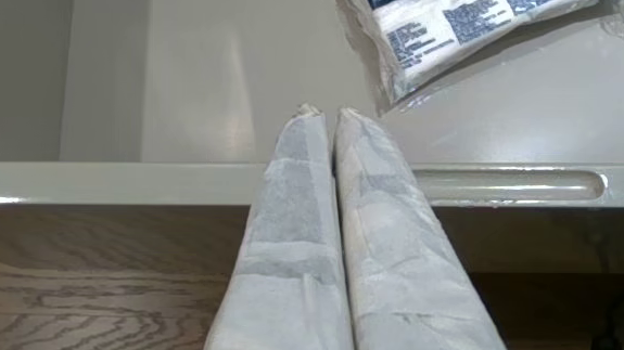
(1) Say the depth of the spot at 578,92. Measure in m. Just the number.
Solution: 0.539
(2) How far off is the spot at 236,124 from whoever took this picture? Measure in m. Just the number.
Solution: 0.528
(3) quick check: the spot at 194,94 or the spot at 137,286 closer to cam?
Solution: spot at 194,94
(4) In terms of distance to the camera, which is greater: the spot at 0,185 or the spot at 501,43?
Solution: spot at 501,43
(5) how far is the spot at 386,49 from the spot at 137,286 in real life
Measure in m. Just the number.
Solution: 0.513
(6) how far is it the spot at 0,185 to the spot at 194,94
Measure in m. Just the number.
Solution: 0.247
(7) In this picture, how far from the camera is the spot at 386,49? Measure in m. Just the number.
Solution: 0.516
